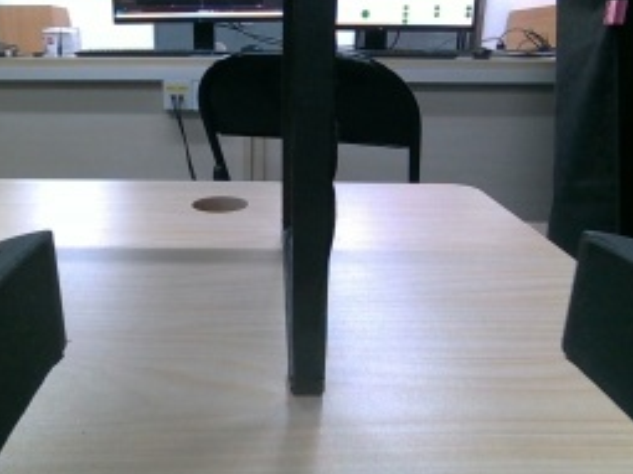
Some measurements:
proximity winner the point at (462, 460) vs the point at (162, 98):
point at (462, 460)
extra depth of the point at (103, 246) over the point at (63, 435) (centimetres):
19.4
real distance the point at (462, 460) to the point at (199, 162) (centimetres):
146.8
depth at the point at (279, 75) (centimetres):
97.2
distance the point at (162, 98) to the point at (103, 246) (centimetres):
122.4
